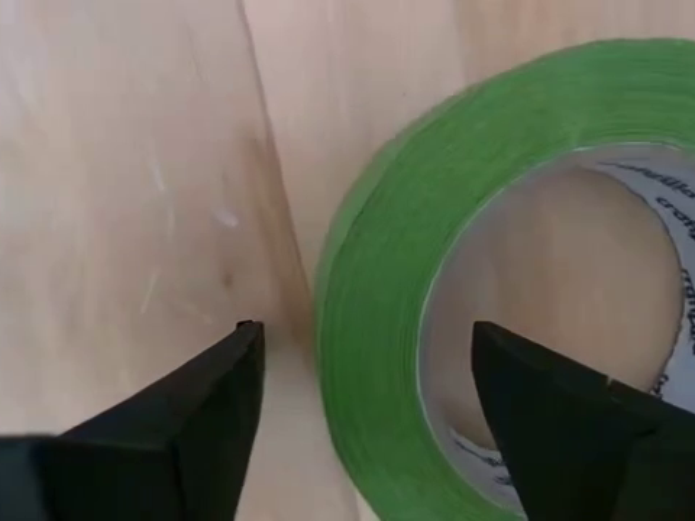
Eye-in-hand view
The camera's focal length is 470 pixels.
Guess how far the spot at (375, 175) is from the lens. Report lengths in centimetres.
8.9 cm or so.
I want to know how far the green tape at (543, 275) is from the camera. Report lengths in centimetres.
12.2 cm.
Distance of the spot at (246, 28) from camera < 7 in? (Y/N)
Y
